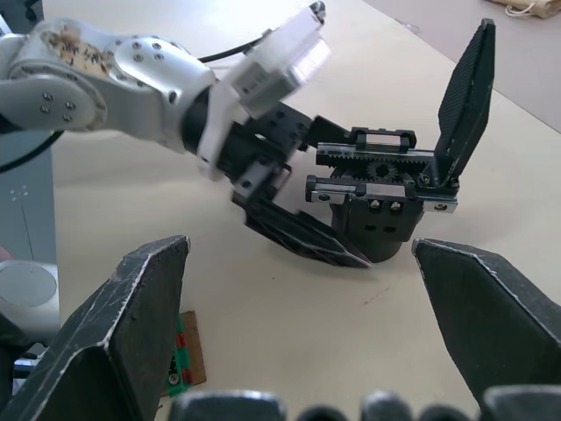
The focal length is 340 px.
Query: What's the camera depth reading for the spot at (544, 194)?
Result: 23.6 cm
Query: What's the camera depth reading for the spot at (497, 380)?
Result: 6.9 cm
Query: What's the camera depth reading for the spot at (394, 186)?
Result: 16.8 cm
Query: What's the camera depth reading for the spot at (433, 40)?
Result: 37.8 cm
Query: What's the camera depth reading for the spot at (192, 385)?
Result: 16.8 cm
